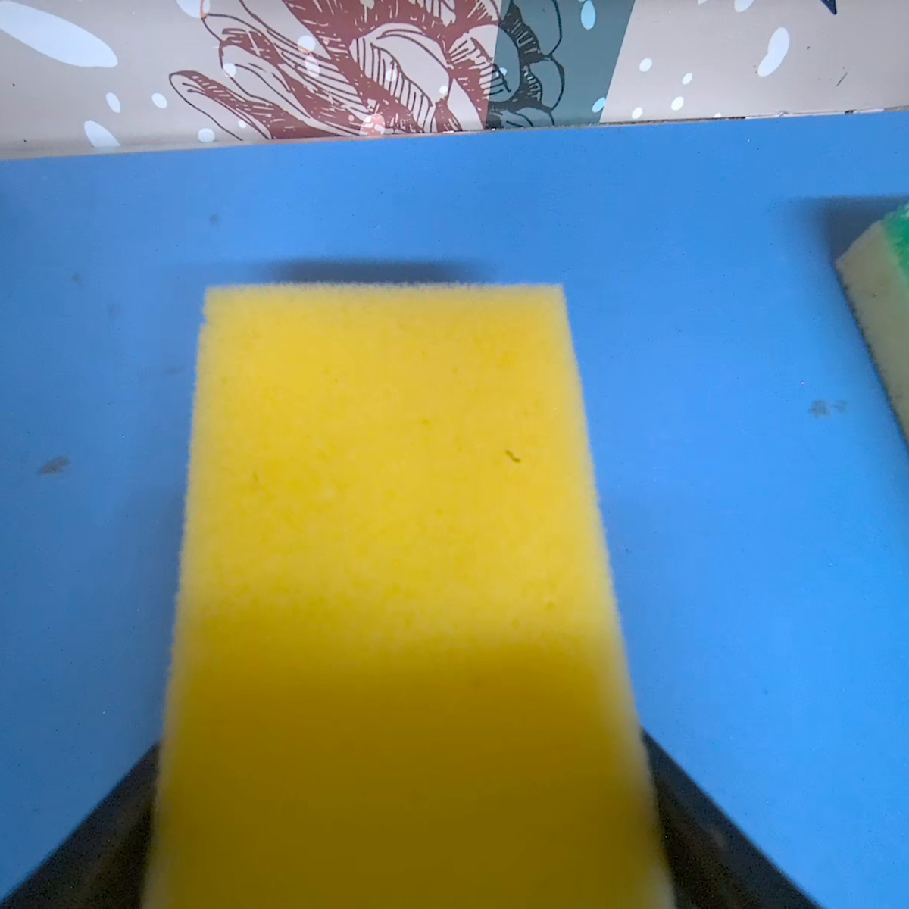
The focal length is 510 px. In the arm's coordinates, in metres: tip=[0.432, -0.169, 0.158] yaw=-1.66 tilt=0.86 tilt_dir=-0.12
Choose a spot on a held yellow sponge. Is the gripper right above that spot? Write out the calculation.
Held yellow sponge: at (387, 513)
Going straight down, the gripper lands at: (397, 739)
Gap right in the image ≈ -0.003 m
Gap up in the image ≈ 0.033 m
Image right, in the arm's axes = (cos(yaw), sin(yaw)) = (cos(-1.66), sin(-1.66)) = (-0.089, -0.996)
Image up, in the arm's axes = (-sin(yaw), cos(yaw)) = (0.996, -0.089)
Move = gap right × image right + gap up × image up = -0.003 × (-0.089, -0.996) + 0.033 × (0.996, -0.089) = (0.033, 0.000) m
Goal = tip + move = (0.432, -0.169) + (0.033, 0.000) = (0.465, -0.169) m
Length of the move = √(0.033² + 0.000²) = 0.033 m
Lined up (within 0.02 m)? 0.033 ≥ 0.02, so no
